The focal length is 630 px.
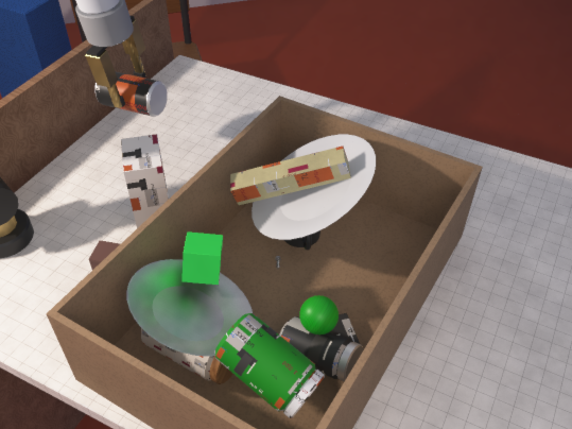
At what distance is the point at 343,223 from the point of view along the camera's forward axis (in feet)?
3.922

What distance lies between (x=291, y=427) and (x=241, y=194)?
0.391 m

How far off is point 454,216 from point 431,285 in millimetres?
138

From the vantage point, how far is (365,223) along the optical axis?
119.6cm

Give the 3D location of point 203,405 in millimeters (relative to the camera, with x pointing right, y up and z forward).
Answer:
(-99, -228, 744)

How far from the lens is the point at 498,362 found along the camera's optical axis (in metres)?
0.983

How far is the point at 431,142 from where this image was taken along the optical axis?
1.376 m

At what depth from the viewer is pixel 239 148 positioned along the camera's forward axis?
1120mm

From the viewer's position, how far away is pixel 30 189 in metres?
1.264

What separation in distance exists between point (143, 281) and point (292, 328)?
0.758 ft

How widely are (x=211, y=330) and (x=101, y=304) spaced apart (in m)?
0.169

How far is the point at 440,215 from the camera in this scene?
45.63 inches

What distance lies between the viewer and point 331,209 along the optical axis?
40.30 inches

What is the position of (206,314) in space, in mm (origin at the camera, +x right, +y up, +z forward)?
(-120, -151, 938)

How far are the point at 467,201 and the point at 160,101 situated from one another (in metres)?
0.582

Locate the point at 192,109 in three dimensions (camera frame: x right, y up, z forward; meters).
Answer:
(-0.217, 0.242, 1.460)

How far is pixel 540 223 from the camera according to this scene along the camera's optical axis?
3.943ft

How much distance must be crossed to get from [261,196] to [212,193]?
3.46 inches
